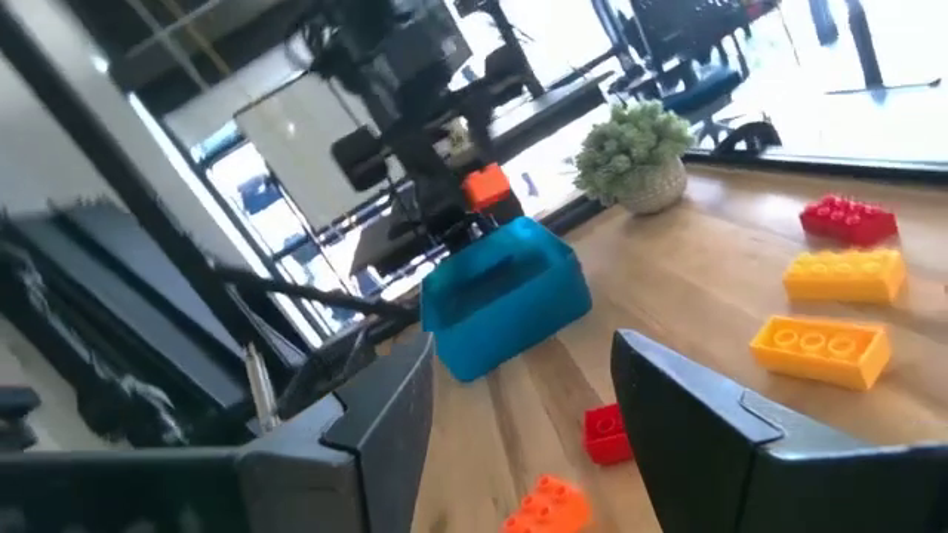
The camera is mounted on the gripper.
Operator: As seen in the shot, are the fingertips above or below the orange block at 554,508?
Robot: above
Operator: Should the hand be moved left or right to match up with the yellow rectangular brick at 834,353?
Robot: right
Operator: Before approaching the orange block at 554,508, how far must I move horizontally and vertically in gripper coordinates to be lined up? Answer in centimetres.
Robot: right: 3.1, down: 18.0
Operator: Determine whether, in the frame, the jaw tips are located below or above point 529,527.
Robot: above
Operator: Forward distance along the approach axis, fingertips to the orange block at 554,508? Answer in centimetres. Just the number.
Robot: 12.3
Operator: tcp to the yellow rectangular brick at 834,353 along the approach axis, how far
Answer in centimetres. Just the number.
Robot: 14.7
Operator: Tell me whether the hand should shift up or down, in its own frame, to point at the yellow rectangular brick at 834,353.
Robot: down
